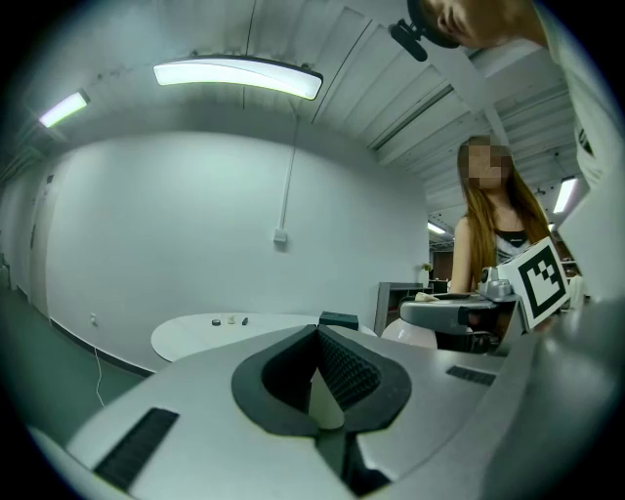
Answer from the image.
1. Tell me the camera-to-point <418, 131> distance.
Approximately 102.9 cm.
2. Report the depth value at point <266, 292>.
Approximately 104.0 cm.
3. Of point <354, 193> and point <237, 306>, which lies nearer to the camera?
Point <237, 306>.
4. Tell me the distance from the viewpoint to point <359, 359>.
Approximately 6.4 cm.
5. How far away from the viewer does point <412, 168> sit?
Approximately 168.3 cm.
